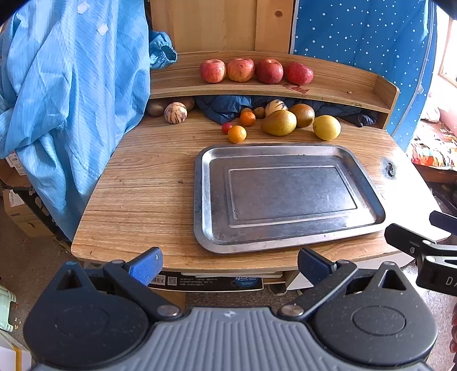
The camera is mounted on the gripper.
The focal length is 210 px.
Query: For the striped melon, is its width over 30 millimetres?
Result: Yes
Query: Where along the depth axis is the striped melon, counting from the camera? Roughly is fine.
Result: Roughly 426 millimetres
